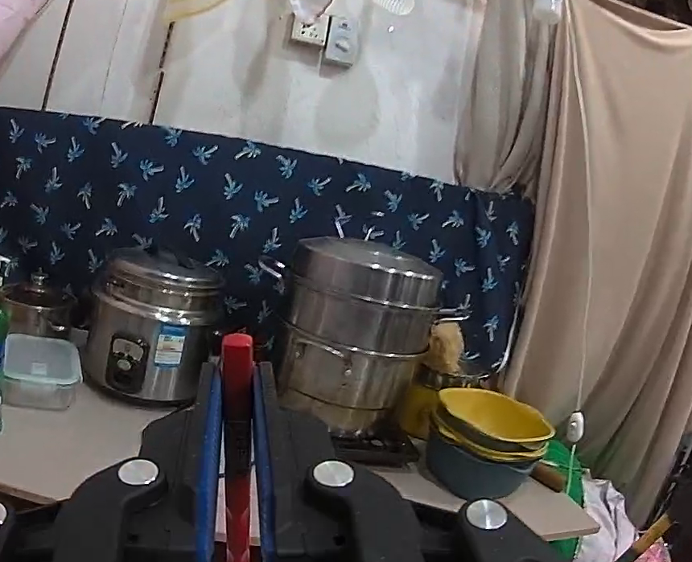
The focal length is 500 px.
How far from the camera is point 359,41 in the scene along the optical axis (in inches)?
46.86

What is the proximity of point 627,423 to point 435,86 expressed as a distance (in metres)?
1.10

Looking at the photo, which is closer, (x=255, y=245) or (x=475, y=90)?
(x=255, y=245)

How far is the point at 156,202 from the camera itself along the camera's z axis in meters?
1.02

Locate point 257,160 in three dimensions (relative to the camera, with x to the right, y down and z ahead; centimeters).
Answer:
(-19.3, -26.7, 106.0)

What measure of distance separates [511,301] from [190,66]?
3.211 ft

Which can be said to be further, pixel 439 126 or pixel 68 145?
pixel 439 126

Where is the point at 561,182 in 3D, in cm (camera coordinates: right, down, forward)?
(53.8, -22.5, 112.0)

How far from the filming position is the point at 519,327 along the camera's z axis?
1.18 metres

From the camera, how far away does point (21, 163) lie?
3.048 feet

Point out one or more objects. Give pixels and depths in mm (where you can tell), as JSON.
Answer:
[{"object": "rice cooker", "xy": [150, 334], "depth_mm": 790}, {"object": "red chopstick", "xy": [236, 528]}]

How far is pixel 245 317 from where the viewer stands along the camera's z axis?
114.0cm

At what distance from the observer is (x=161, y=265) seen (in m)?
0.82

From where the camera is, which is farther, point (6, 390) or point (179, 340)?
point (179, 340)

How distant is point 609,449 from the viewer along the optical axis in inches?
49.78

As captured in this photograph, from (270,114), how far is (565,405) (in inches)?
42.59

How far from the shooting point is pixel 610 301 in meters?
1.18

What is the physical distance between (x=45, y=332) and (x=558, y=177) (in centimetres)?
121.0
